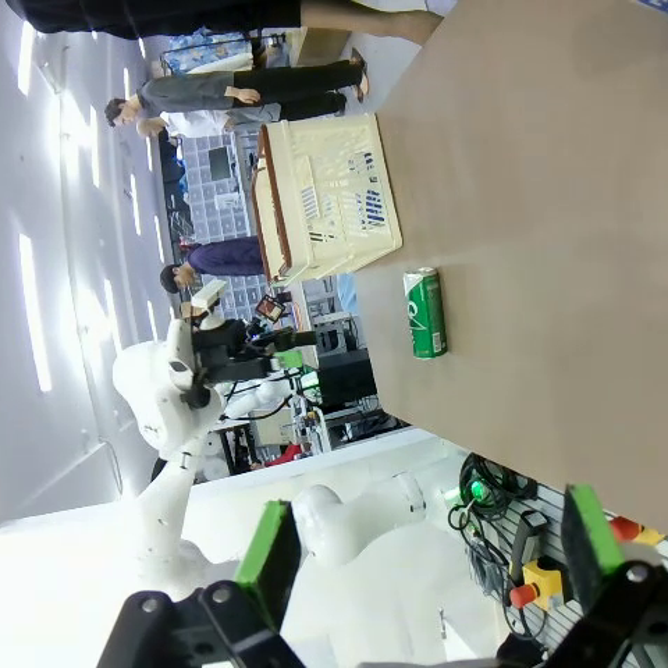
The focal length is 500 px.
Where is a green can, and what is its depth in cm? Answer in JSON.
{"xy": [423, 281], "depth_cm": 71.1}
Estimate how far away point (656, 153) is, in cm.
30.6
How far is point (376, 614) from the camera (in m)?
1.972
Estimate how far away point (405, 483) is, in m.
1.017
